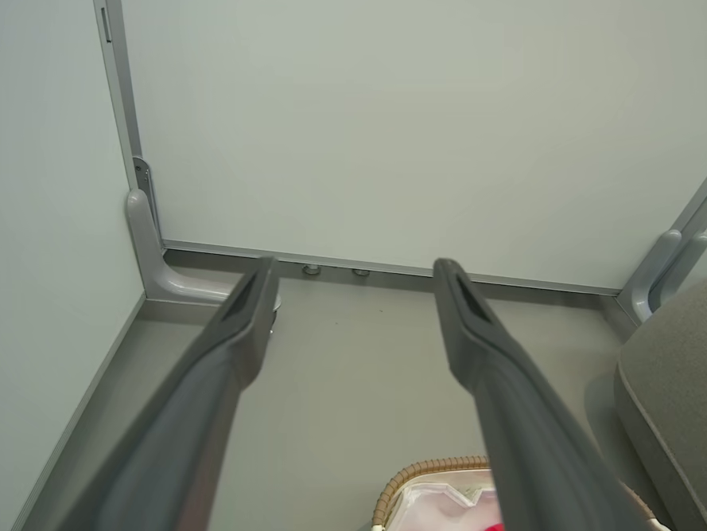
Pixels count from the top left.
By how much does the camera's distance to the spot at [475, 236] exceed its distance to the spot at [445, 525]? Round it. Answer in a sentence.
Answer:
Behind the spot at [445, 525], at a greater camera distance, sits the spot at [475, 236], by 30 cm.
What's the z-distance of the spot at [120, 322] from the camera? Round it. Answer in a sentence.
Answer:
From where the picture was taken, the spot at [120, 322] is about 52 cm away.
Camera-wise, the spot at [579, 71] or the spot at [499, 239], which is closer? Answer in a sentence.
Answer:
Measured from the camera, the closer of the spot at [579, 71] and the spot at [499, 239] is the spot at [579, 71].
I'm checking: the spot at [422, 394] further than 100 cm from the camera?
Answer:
No.
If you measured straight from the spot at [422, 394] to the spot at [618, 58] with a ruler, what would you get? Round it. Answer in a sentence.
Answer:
The distance of the spot at [422, 394] from the spot at [618, 58] is about 58 cm.
